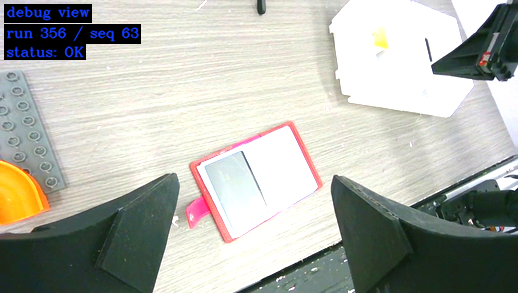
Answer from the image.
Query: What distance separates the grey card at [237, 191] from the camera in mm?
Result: 318
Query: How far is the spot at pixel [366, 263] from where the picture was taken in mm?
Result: 102
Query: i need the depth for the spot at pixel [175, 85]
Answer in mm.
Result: 329
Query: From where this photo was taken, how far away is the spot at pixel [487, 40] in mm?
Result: 383
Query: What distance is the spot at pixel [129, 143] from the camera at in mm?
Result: 292
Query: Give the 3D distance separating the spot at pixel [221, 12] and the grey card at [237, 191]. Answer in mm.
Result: 258
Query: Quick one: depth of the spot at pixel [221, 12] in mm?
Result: 382
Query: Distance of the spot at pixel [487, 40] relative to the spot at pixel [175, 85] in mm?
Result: 451
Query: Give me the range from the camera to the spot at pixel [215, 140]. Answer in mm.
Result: 333
